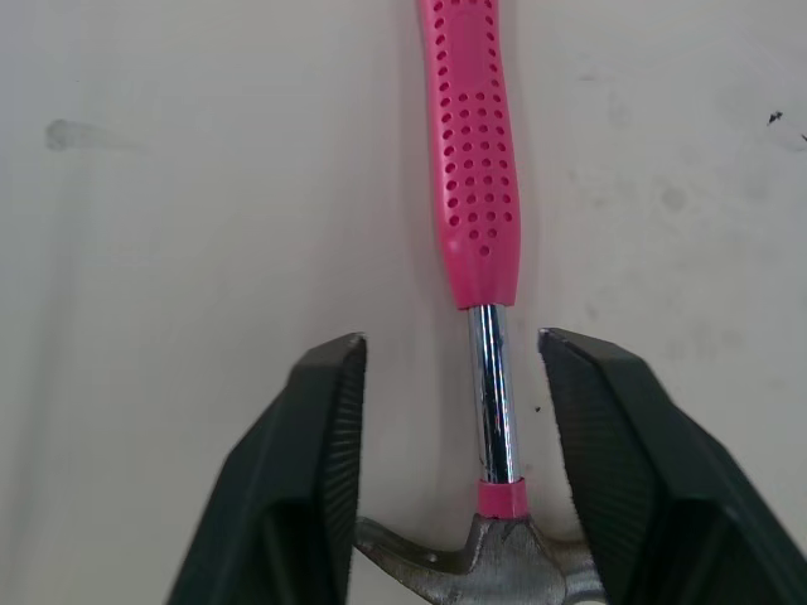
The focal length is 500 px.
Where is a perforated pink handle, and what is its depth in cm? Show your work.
Location: (472, 138)
Edges: (433, 155), (512, 149)
Size in pixels = √((512 - 433)² + (155 - 149)²) = 79 px
Real size ≈ 2.1 cm
Distance from the camera = focal length × real size / size in pixels = 500 × 2.1 / 79 = 13.3 cm
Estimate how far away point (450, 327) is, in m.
0.131
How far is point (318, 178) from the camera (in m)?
0.140
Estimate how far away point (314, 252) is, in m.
0.135
